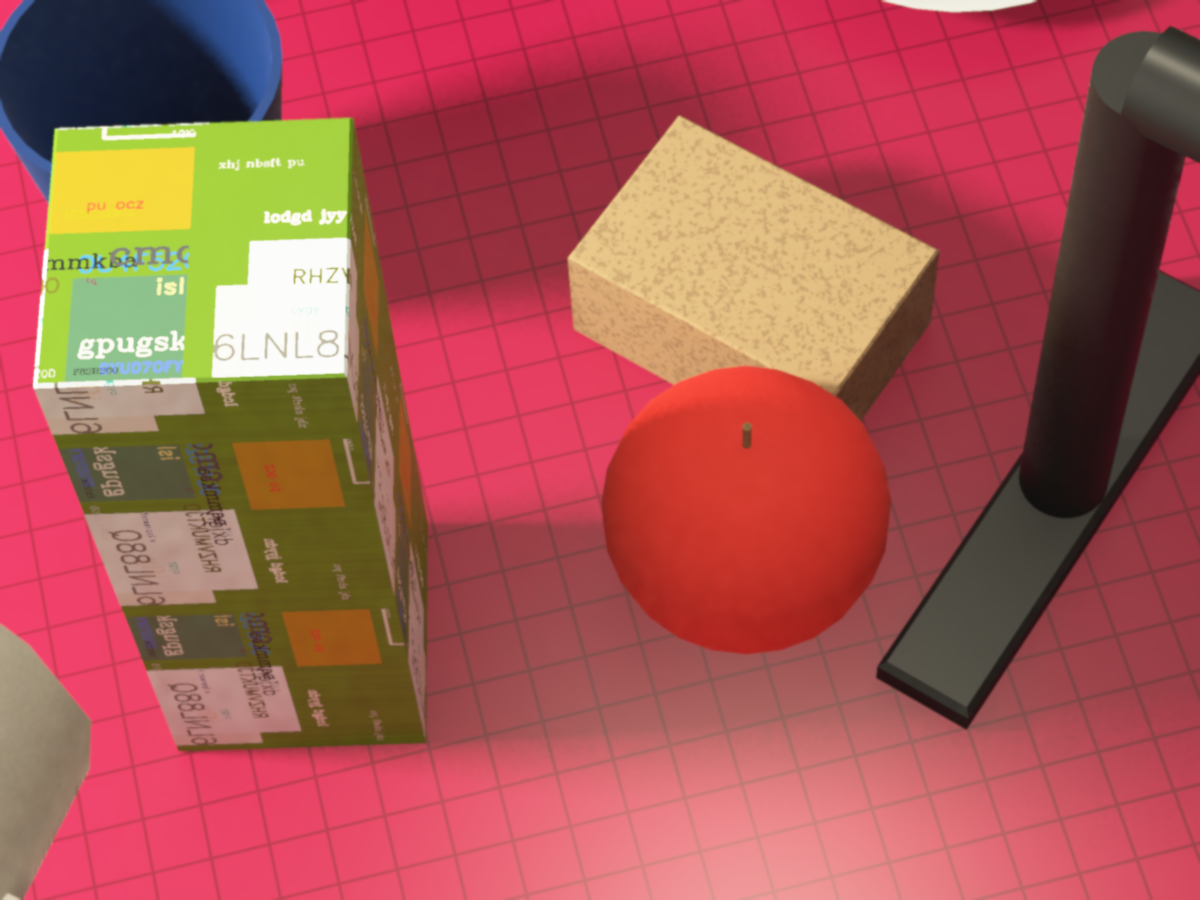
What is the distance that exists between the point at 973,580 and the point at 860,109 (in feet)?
0.579

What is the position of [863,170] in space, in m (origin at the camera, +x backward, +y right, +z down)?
(-0.948, 0.083, -0.088)

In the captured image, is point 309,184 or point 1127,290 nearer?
point 309,184

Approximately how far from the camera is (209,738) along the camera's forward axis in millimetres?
851

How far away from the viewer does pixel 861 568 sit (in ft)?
2.715

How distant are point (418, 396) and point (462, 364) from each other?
17 mm

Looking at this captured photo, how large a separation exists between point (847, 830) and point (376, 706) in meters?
0.136

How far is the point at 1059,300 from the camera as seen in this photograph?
30.80 inches

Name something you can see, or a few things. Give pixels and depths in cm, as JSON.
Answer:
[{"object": "box", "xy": [240, 426], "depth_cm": 69.5}]

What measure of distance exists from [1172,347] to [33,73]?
34.8 centimetres

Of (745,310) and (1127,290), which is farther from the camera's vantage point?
(745,310)

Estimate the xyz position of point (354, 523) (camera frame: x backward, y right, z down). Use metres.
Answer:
(-0.738, -0.060, 0.018)

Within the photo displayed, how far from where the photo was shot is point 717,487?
2.662ft

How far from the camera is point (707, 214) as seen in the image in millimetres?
891

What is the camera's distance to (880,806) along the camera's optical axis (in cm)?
84.3

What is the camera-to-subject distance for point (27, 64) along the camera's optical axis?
88.0cm

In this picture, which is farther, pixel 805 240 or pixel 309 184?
pixel 805 240

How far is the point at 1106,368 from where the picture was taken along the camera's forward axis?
797 millimetres
